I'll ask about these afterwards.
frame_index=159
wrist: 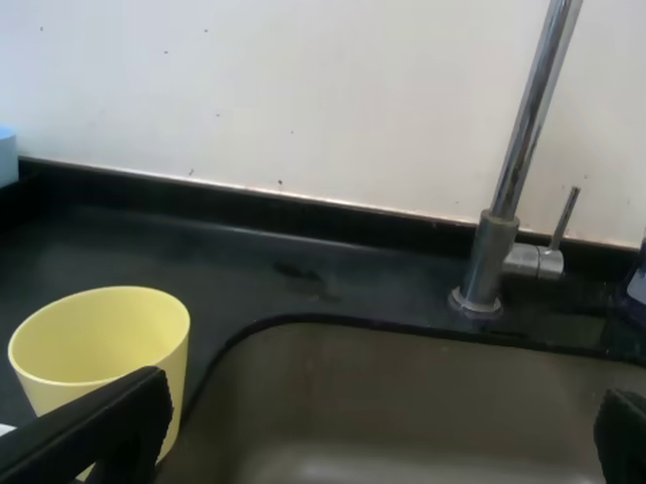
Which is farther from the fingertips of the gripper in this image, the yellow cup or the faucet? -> the faucet
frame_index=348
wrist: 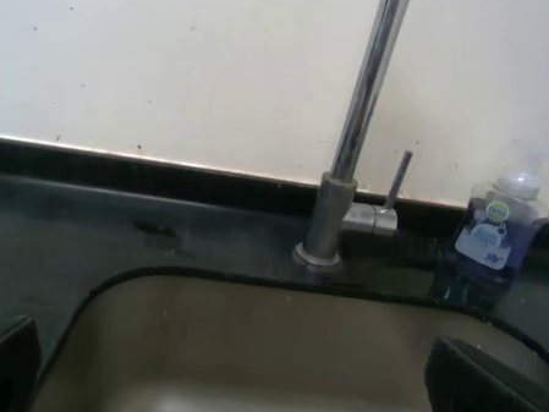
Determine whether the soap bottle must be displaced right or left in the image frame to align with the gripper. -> left
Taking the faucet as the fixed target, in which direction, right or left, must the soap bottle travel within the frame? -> left
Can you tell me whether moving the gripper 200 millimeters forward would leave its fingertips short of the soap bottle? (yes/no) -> yes
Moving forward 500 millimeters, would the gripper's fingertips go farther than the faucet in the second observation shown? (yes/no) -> yes
